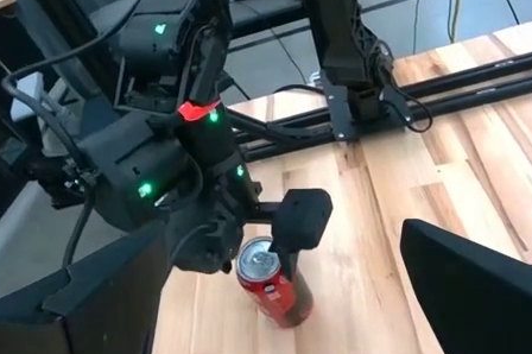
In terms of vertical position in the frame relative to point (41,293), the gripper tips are further up.
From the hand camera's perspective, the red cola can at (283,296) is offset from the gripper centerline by 220 mm down.
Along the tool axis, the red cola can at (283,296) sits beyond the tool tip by 244 mm.
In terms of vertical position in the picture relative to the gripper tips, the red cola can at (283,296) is further down.
